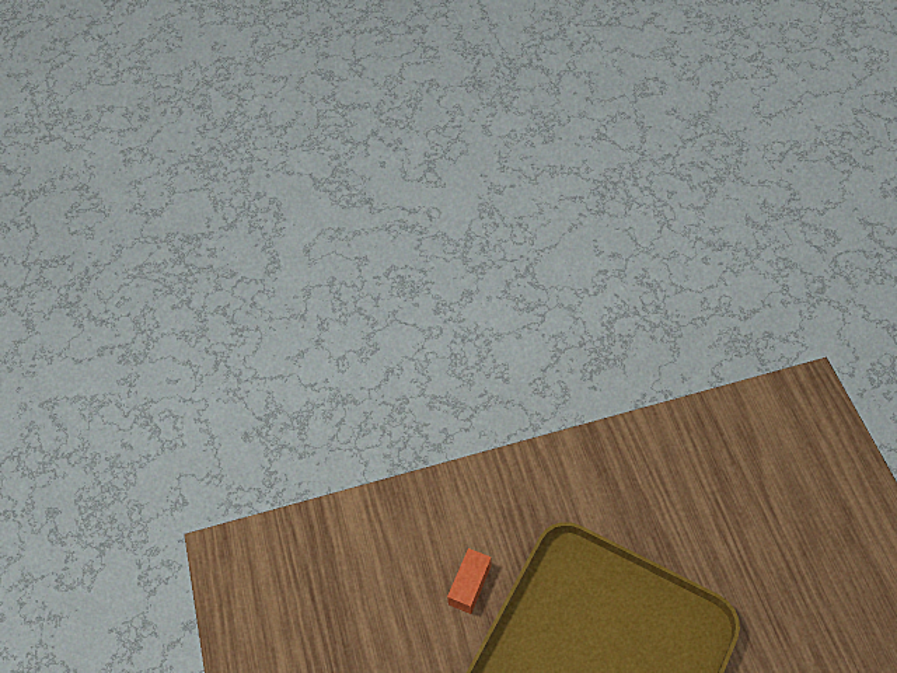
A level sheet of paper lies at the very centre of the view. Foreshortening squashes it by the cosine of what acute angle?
32°
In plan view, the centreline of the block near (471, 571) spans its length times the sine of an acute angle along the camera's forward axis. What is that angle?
67°
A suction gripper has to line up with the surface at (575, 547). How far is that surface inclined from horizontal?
0°
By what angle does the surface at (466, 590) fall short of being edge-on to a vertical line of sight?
89°
